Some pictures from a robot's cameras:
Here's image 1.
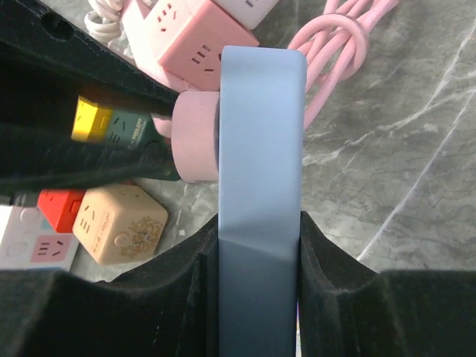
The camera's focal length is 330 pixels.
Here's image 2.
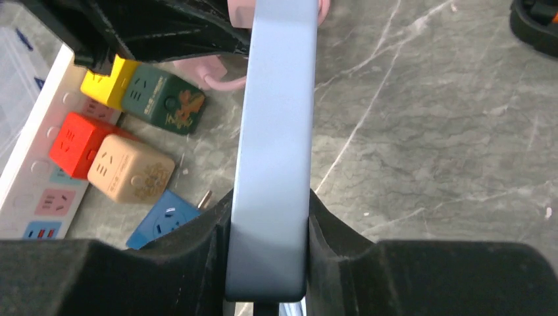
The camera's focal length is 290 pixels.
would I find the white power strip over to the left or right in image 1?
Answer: left
